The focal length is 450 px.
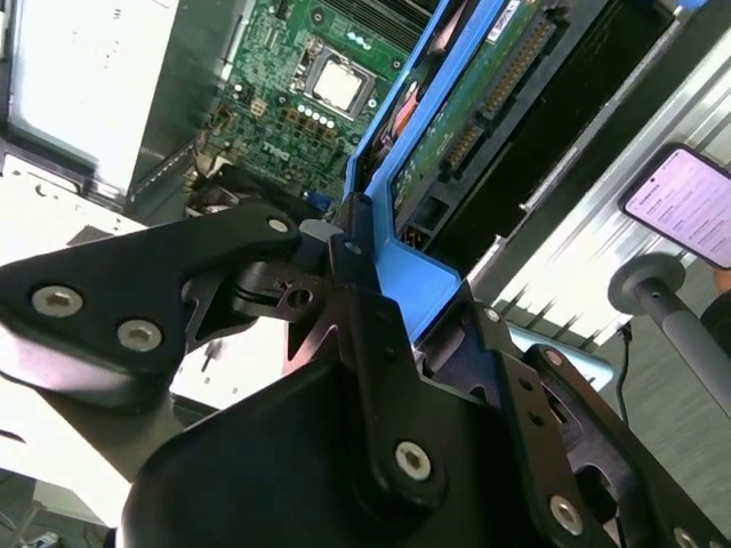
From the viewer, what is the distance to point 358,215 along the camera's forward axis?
0.468 ft

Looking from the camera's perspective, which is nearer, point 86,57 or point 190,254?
point 190,254

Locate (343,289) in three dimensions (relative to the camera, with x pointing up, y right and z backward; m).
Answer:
(-0.004, -0.005, -0.097)

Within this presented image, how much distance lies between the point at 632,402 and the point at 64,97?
2.119 meters

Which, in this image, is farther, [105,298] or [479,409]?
[479,409]

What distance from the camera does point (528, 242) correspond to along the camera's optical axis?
11.68 inches

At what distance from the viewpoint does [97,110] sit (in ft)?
0.899

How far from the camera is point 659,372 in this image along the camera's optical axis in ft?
5.655

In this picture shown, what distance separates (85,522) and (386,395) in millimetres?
2879

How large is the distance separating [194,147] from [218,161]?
0.025 metres

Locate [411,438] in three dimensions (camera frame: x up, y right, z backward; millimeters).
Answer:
(-25, 7, -68)

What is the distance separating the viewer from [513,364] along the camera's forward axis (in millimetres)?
101

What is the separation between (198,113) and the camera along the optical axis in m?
0.395

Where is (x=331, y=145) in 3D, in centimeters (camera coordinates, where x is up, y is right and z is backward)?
(11.8, -3.1, -42.2)

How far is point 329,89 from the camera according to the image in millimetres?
389

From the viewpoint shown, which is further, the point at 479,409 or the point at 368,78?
the point at 368,78

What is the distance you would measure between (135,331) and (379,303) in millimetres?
47

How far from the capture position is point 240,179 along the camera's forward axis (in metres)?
0.373

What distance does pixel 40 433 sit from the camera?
0.067 metres

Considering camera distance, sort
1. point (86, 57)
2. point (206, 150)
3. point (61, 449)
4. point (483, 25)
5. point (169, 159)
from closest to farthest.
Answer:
point (61, 449), point (483, 25), point (86, 57), point (169, 159), point (206, 150)

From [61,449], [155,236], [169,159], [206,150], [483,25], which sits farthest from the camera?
[206,150]

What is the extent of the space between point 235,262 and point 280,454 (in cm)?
4.4

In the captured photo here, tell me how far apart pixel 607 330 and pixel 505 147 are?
0.520 metres
